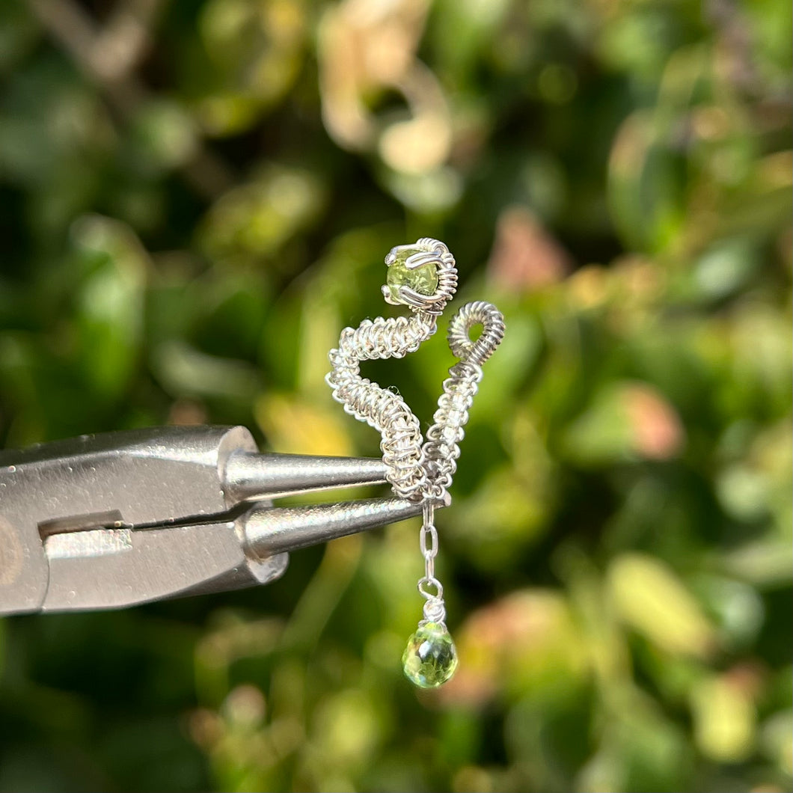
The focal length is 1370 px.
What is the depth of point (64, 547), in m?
0.144
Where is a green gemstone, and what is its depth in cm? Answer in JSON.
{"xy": [430, 656], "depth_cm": 13.5}
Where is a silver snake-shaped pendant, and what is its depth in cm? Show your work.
Pixel: (399, 421)
Edge pixels: (418, 240), (427, 684)
Span in the image = sqrt((427 - 418)^2 + (684 - 240)^2) = 444 px
Actual span ≈ 4.4 cm
Depth = focal length * actual span / span in the image = 1370 * 4.4 / 444 = 13.6 cm
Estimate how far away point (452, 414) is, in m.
0.135
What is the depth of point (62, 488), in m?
0.141
